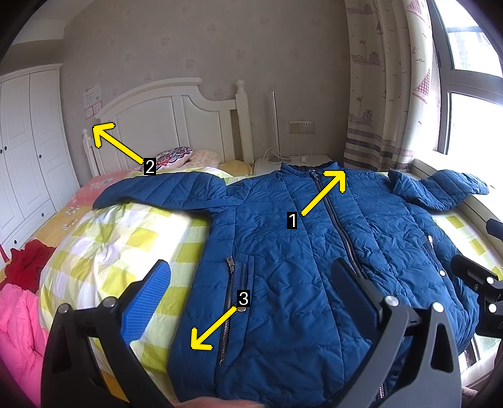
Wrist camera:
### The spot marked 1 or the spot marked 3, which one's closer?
The spot marked 3, by the look of it.

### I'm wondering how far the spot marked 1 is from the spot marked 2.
Roughly 80.7 inches in a straight line.

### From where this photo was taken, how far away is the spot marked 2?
The depth is 51.5 inches.

